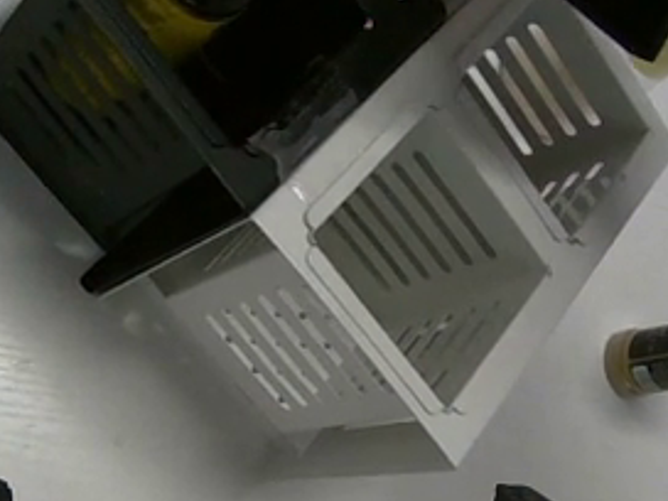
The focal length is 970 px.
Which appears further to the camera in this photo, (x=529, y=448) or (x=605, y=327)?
(x=605, y=327)

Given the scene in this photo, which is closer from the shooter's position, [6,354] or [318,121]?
[318,121]

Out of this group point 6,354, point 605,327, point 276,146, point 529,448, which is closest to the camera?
point 276,146

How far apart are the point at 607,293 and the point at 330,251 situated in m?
0.22

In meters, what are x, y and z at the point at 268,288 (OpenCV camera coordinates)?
(-0.023, 0.014, 0.333)

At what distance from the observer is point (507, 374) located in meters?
0.34

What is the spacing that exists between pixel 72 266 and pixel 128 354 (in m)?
0.04

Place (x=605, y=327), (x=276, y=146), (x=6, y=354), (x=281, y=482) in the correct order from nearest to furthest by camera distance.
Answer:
(x=276, y=146), (x=6, y=354), (x=281, y=482), (x=605, y=327)

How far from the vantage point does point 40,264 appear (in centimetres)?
38.3

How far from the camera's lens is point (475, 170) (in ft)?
1.15

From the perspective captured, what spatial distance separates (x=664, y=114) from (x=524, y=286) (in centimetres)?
33.6

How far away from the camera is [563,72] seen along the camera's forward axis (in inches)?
16.52

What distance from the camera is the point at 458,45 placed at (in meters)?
0.36

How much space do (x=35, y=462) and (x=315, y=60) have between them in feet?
0.60

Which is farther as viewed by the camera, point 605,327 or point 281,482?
point 605,327

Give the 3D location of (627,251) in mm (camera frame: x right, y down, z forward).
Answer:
(177, 2, 598)

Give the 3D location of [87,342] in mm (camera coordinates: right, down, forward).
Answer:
(-100, 37, 386)

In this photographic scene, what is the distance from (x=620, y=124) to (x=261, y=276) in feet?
0.58

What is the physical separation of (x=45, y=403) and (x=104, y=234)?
71 millimetres

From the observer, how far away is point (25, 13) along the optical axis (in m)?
0.31

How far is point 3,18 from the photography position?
357 mm

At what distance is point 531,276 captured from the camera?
362 millimetres

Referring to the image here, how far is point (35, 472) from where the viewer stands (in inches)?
14.20
